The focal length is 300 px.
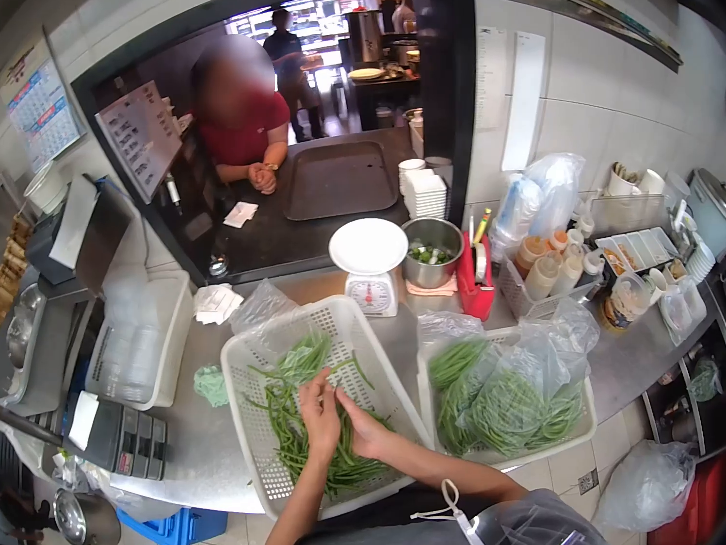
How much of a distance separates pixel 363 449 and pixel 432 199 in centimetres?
57.1

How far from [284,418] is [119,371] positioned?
0.448 m

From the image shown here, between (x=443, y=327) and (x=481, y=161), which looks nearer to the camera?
(x=443, y=327)

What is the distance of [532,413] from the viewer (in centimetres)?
39.5

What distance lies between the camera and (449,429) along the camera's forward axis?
0.476 meters

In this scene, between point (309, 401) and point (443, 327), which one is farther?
point (443, 327)

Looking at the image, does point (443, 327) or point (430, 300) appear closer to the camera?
point (443, 327)

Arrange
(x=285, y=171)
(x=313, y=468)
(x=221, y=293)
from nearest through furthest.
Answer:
(x=313, y=468) → (x=221, y=293) → (x=285, y=171)

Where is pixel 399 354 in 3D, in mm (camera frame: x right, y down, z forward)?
(89, 195, 695)

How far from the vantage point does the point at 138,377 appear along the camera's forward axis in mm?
519

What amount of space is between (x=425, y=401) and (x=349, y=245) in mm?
340

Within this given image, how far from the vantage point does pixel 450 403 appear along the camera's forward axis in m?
0.479

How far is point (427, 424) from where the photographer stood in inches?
17.59

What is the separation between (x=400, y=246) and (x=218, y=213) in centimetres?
64.5

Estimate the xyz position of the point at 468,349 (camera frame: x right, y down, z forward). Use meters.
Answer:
(0.185, 0.131, 0.482)

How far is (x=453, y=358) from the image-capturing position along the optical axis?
499 millimetres

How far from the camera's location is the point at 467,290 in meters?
0.681

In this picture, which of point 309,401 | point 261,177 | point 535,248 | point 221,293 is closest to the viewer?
point 309,401

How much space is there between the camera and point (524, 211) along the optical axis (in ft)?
1.875

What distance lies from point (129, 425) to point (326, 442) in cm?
43.3

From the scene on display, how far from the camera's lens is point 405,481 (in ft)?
1.257

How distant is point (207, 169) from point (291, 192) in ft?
1.184

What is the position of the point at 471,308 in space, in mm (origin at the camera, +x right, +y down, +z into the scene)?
(242, 80, 632)
